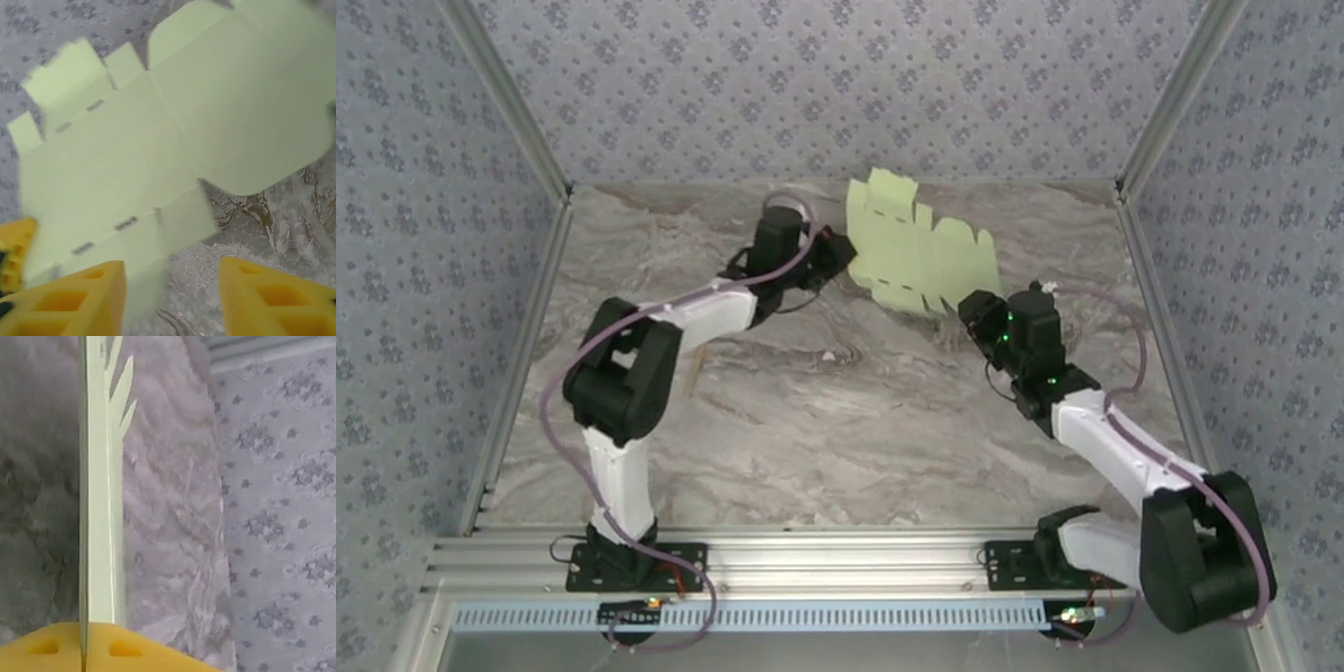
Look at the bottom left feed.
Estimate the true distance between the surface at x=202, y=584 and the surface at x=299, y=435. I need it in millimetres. 253 mm
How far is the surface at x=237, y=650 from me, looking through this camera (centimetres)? 69.7 cm
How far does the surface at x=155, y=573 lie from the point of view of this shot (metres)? 0.453 m
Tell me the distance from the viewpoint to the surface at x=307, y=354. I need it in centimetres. 68.7 cm
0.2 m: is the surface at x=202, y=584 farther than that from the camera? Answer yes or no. yes
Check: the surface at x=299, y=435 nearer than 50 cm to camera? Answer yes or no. no
